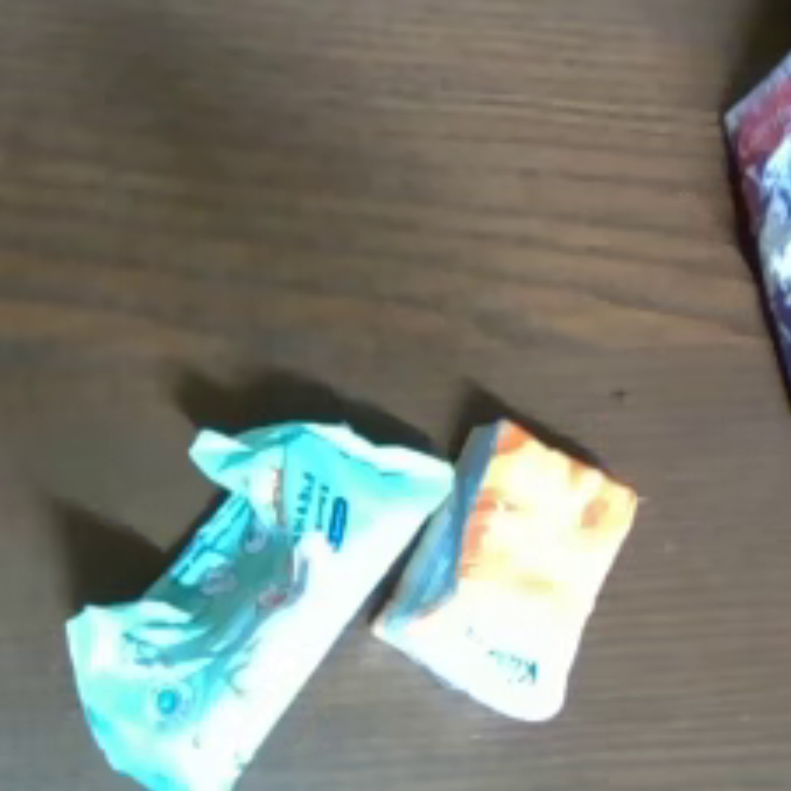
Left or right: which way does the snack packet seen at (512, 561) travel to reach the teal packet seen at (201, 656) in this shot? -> left
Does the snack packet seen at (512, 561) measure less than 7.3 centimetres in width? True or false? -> true
